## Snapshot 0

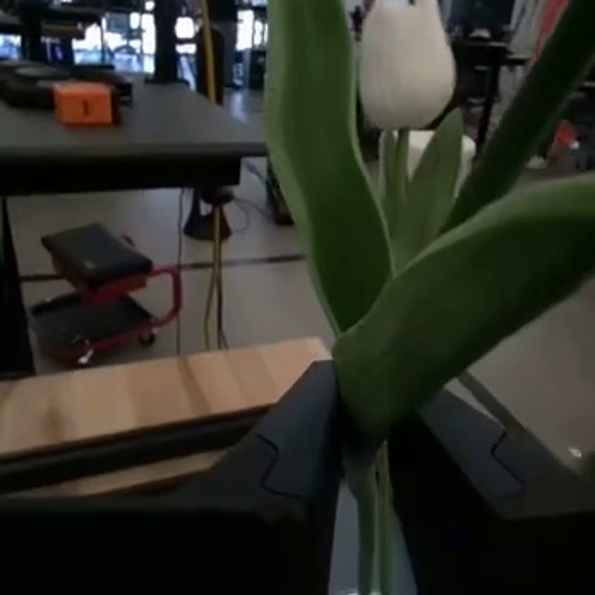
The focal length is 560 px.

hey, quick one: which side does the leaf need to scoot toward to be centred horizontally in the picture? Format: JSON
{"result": "left"}
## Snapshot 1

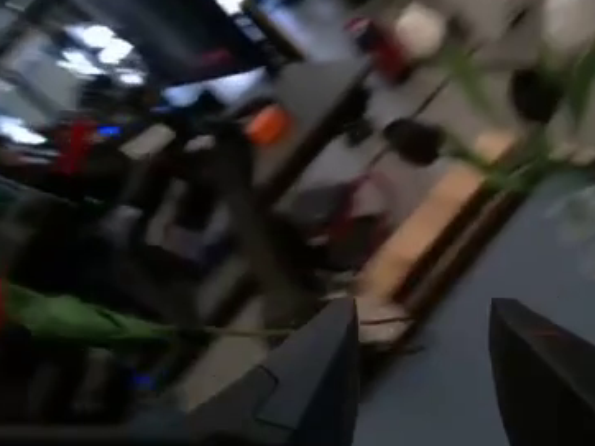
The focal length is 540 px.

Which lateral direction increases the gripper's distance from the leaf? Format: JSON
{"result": "left"}
